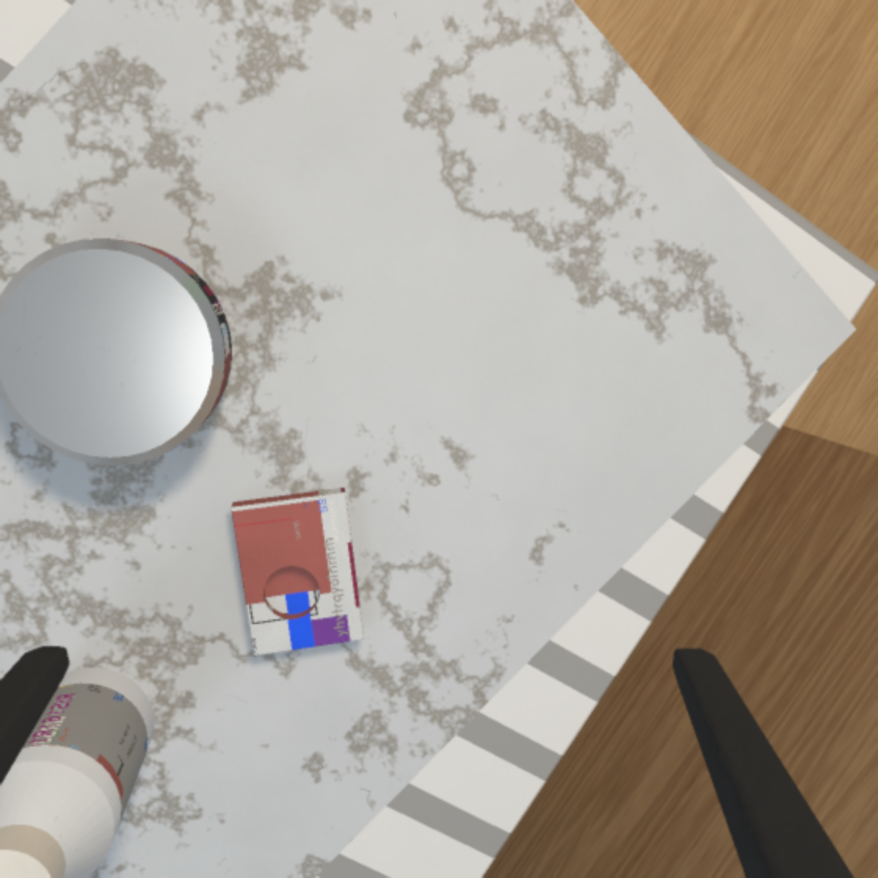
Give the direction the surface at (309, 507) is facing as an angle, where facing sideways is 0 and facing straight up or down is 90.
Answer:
89 deg
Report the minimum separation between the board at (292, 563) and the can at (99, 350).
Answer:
1.4 in
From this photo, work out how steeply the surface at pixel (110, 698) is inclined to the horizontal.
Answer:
90 deg
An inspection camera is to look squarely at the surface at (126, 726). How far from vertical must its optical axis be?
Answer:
90 deg
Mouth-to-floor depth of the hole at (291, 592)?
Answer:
0.2 in
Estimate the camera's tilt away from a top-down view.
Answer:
13 deg
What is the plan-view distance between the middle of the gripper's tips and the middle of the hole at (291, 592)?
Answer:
3.4 in
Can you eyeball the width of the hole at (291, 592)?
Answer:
0.9 in
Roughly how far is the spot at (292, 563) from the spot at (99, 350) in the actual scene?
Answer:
4.6 in
